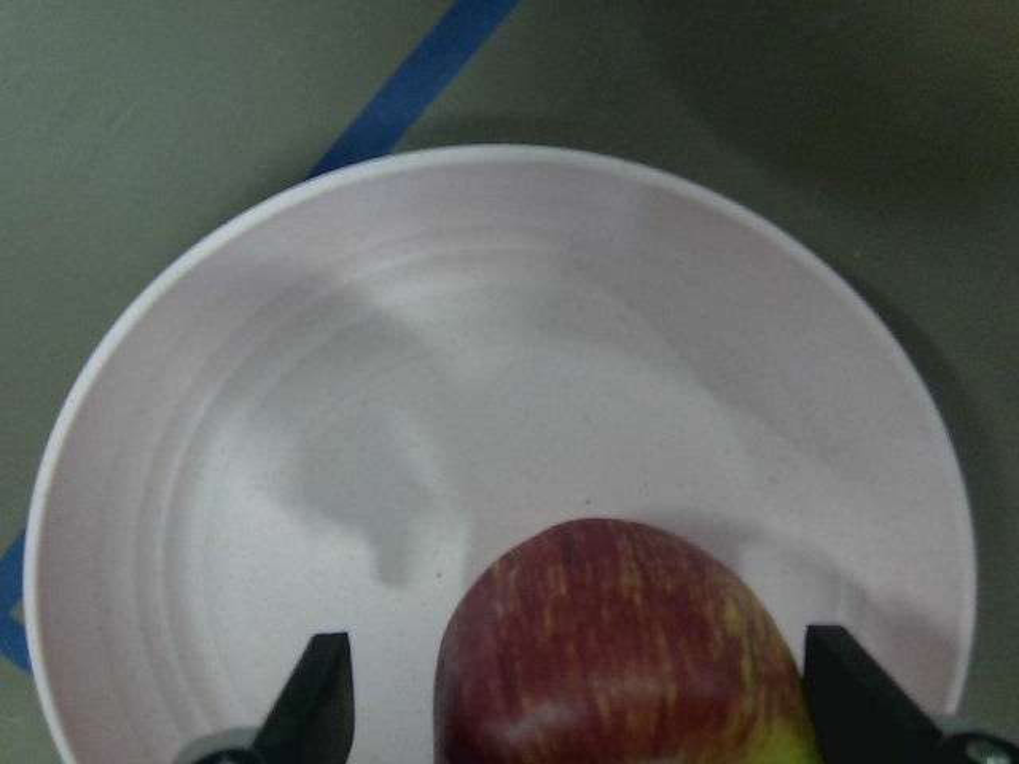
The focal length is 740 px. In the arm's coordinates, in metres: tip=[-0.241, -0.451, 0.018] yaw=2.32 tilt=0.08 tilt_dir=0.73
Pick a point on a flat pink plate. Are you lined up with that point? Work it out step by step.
Flat pink plate: pixel (478, 349)
Going straight down, the gripper lands at: (565, 610)
Offset right in the image ≈ -0.019 m
Offset up in the image ≈ 0.063 m
Image right, in the arm's axes = (cos(yaw), sin(yaw)) = (cos(2.32), sin(2.32)) = (-0.681, 0.732)
Image up, in the arm's axes = (-sin(yaw), cos(yaw)) = (-0.732, -0.681)
Move = offset right × image right + offset up × image up = -0.019 × (-0.681, 0.732) + 0.063 × (-0.732, -0.681) = (-0.033, -0.057) m
New position = tip + move = (-0.241, -0.451) + (-0.033, -0.057) = (-0.274, -0.508) m
Length of the move = √((-0.033)² + (-0.057)²) = 0.066 m
Lined up (within 0.02 m)? 0.066 ≥ 0.02, so no
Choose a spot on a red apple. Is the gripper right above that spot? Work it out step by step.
Red apple: pixel (621, 653)
Going straight down, the gripper lands at: (565, 610)
Offset right in the image ≈ 0.006 m
Offset up in the image ≈ 0.019 m, ignoring height (the point only appears below the landing spot because of the viewpoint)
Image right, in the arm's axes = (cos(yaw), sin(yaw)) = (cos(2.32), sin(2.32)) = (-0.681, 0.732)
Image up, in the arm's axes = (-sin(yaw), cos(yaw)) = (-0.732, -0.681)
Move = offset right × image right + offset up × image up = 0.006 × (-0.681, 0.732) + 0.019 × (-0.732, -0.681) = (-0.018, -0.009) m
New position = tip + move = (-0.241, -0.451) + (-0.018, -0.009) = (-0.259, -0.460) m
Length of the move = √((-0.018)² + (-0.009)²) = 0.02012 m
Lined up (within 0.02 m)? 0.02012 ≥ 0.02, so no
